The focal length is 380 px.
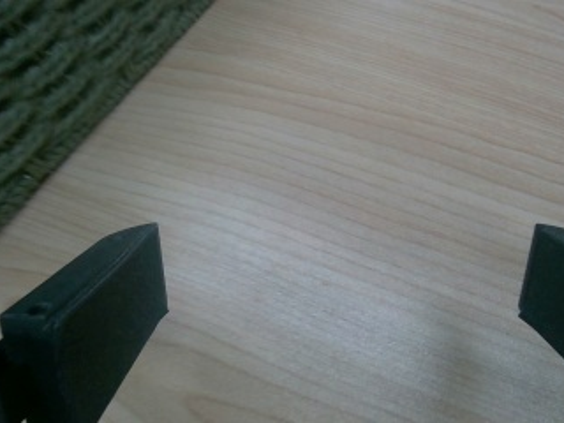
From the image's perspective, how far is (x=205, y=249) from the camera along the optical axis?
0.440 ft

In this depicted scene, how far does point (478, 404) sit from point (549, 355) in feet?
0.09

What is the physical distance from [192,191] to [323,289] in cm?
6.1

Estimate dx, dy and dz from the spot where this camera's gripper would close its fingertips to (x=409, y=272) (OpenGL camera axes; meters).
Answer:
(0.026, -0.014, -0.014)

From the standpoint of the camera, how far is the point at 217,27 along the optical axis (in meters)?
0.19

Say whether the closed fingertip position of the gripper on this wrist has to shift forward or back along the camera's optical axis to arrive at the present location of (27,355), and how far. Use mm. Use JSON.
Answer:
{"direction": "back", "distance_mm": 55}

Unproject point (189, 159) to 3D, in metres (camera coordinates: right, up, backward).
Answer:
(-0.036, 0.020, -0.153)

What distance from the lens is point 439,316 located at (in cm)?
11.7

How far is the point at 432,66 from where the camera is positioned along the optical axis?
171mm

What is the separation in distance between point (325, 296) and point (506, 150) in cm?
9.4

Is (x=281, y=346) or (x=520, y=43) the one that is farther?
(x=520, y=43)

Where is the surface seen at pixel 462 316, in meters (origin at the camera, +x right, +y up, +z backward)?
(0.057, -0.033, -0.117)

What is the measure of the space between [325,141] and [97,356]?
11.3cm

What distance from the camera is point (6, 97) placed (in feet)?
0.42

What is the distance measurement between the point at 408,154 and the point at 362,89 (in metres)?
0.04

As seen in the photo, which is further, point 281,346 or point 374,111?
point 374,111

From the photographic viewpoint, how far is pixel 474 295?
120 millimetres

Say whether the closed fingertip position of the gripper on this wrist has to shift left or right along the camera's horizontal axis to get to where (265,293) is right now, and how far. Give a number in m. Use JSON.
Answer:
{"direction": "left", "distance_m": 0.022}

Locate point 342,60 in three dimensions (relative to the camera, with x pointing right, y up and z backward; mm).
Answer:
(28, 70, -175)

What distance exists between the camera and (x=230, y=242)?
135 mm

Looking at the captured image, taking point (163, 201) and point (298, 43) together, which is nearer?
point (163, 201)

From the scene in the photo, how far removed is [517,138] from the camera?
148 millimetres

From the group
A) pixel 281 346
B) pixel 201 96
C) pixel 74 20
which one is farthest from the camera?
pixel 201 96

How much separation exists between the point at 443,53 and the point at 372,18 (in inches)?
1.60

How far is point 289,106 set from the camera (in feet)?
0.54

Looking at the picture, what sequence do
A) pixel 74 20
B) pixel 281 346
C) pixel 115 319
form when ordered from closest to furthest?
pixel 115 319 → pixel 281 346 → pixel 74 20

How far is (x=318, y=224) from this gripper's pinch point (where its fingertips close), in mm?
25
